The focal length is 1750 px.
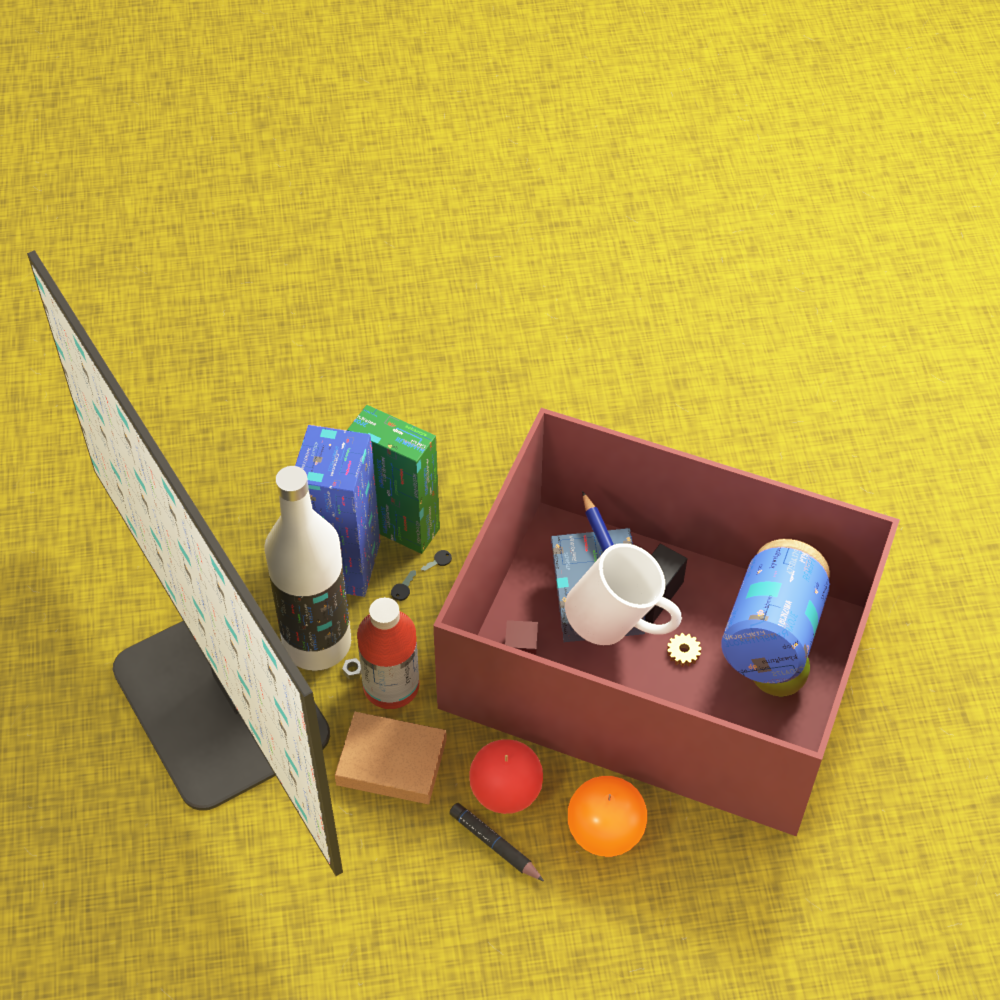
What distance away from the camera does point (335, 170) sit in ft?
7.752

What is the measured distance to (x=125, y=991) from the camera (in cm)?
169.9

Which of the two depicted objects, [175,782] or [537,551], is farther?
[537,551]

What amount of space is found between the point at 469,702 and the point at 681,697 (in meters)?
0.232

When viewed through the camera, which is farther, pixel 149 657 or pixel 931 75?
pixel 931 75

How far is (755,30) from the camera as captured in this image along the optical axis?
253.5 centimetres

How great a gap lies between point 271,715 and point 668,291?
35.77 inches

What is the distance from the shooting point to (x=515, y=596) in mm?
1962

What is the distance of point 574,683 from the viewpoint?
1.726 meters

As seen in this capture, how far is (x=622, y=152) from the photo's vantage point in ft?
7.826

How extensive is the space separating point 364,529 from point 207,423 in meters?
0.321

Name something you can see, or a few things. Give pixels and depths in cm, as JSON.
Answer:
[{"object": "nut", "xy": [351, 664], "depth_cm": 190.9}, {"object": "gear", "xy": [680, 655], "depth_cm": 190.7}]

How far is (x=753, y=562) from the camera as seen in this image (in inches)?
73.02

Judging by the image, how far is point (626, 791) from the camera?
1749 mm

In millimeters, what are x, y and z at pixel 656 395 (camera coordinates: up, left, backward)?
(128, -191, -2136)

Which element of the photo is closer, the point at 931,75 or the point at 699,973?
the point at 699,973

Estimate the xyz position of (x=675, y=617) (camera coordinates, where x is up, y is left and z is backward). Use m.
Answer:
(-0.119, -0.178, -1.779)

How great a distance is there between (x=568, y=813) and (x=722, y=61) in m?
1.217
